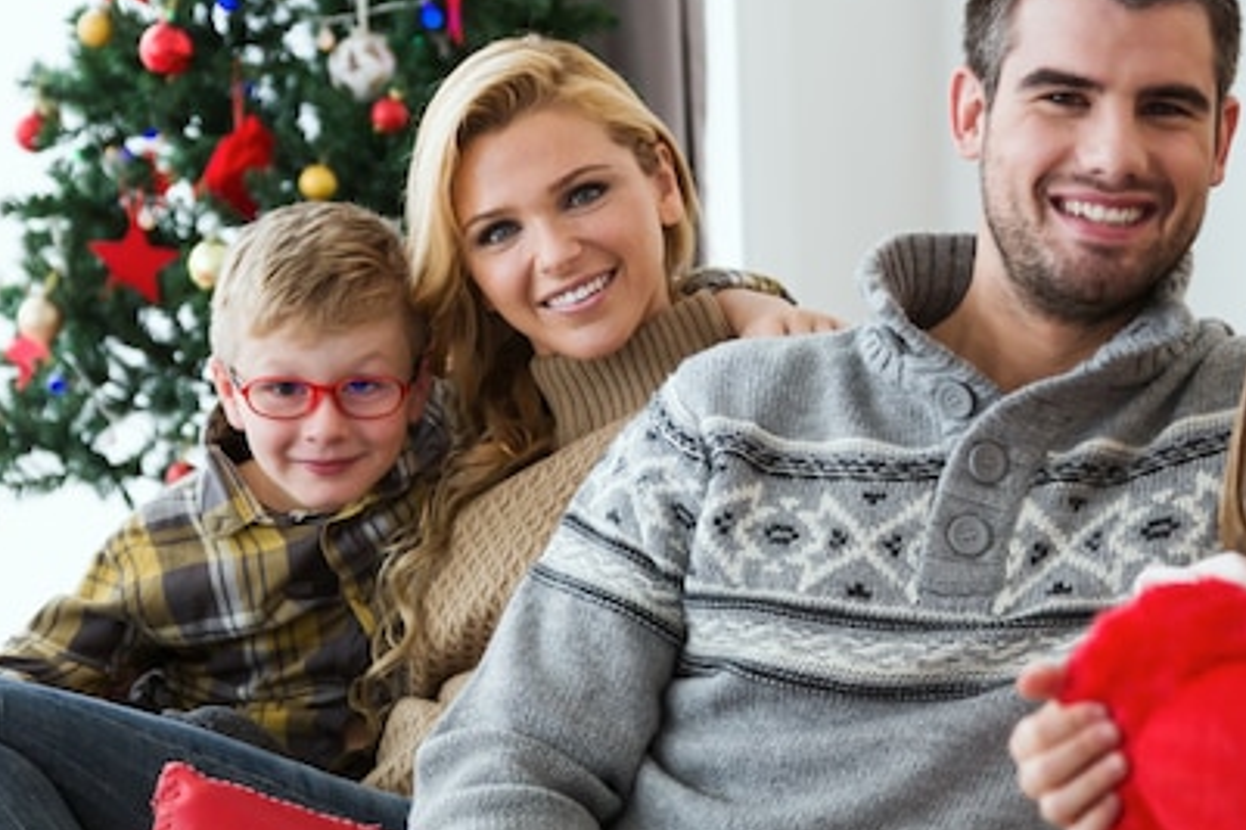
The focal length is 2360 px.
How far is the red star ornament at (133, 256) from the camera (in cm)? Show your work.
Endpoints: (91, 242), (161, 295)
Physical size: about 12.7 cm
Size in pixels = sqrt((161 - 91)^2 + (295 - 242)^2) = 88 px
Depth = focal length * physical size / size in pixels = 2360 * 12.7 / 88 = 340.6 cm
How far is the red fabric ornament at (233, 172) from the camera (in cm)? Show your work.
Endpoints: (255, 115), (227, 207)
Physical size: about 13.8 cm
Size in pixels = sqrt((255 - 227)^2 + (207 - 115)^2) = 96 px
Depth = focal length * physical size / size in pixels = 2360 * 13.8 / 96 = 339.2 cm
